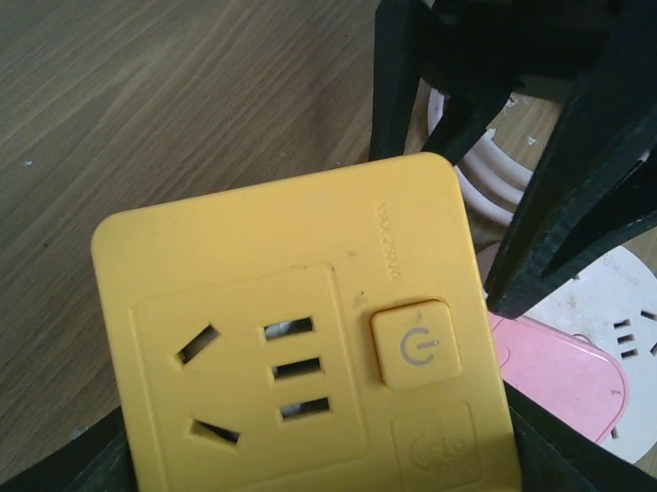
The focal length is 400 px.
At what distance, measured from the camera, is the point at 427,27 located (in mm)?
129

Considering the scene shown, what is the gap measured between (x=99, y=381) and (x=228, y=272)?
119mm

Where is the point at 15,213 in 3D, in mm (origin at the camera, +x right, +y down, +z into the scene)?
(-117, -14, 149)

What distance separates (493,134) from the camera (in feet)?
0.69

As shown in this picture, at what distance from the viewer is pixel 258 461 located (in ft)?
0.20

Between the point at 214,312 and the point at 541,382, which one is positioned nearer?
the point at 214,312

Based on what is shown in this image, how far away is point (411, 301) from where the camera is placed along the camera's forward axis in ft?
0.21

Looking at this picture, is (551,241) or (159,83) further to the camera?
(159,83)

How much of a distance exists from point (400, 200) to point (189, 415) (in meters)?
0.05

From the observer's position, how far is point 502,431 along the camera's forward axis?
0.211ft

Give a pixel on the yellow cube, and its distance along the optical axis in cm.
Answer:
[299,328], 6.3 cm

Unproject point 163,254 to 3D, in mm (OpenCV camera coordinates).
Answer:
(-25, 1, 62)

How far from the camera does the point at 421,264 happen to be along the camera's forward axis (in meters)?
0.06

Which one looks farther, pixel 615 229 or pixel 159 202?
pixel 159 202

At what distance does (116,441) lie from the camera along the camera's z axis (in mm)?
62

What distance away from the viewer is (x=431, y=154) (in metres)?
0.07

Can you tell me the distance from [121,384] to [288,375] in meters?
0.03

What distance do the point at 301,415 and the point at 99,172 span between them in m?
0.14
